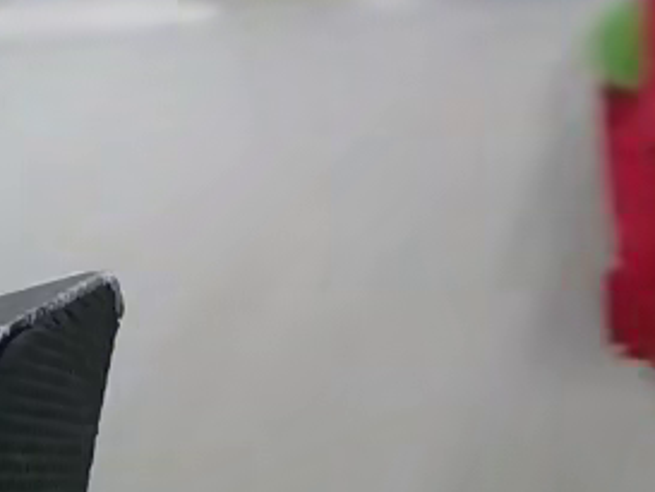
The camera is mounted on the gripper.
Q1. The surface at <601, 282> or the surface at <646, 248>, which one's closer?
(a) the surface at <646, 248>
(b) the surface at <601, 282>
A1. a

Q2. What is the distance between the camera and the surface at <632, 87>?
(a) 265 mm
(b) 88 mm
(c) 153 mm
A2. a

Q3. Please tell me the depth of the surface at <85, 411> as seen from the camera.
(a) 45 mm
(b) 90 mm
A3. b

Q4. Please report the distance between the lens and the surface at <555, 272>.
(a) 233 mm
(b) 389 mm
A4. a

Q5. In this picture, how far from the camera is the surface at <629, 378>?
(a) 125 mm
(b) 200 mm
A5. b

